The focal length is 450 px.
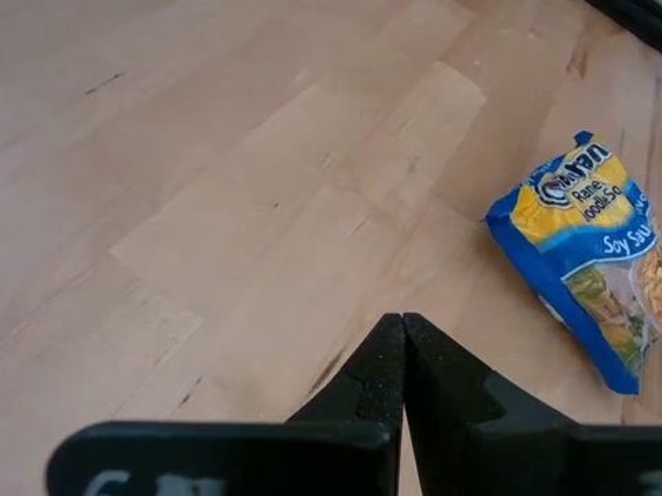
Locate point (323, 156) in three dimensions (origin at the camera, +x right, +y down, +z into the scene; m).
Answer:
(-0.004, -0.050, 0.246)

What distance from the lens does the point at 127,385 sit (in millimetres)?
159

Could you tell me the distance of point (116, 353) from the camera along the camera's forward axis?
164 millimetres

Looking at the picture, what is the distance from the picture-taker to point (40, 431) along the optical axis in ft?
0.48

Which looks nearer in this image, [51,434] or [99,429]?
[99,429]

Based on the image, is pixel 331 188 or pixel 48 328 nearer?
pixel 48 328

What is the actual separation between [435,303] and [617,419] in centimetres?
11.2

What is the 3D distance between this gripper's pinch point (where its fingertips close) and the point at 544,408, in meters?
0.05

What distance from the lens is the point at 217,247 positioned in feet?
0.65

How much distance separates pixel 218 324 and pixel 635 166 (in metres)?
0.36

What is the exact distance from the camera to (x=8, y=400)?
5.79 inches

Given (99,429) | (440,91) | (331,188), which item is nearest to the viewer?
(99,429)

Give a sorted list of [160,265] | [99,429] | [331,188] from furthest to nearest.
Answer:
[331,188] > [160,265] > [99,429]

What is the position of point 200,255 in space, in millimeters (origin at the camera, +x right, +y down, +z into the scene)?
(-55, 3, 194)

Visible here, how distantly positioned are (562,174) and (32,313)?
10.41 inches

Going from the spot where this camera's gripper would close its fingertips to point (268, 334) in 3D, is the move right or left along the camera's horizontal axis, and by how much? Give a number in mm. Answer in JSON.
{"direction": "left", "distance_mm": 42}

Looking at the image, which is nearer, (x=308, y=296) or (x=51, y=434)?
(x=51, y=434)

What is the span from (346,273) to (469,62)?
0.23m

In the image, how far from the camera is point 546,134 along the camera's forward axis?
0.33m

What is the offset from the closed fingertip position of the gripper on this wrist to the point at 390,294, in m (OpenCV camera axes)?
(0.012, 0.002, 0.105)

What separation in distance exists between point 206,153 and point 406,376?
17.4 cm

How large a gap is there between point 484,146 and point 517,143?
34 mm

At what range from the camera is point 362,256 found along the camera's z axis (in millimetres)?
219

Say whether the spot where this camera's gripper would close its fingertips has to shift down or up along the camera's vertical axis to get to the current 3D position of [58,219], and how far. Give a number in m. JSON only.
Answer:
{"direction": "up", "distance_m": 0.032}

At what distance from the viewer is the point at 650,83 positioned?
1.482ft

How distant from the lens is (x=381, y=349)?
0.08 m

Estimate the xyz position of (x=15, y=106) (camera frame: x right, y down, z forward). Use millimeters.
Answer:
(-138, -62, 203)
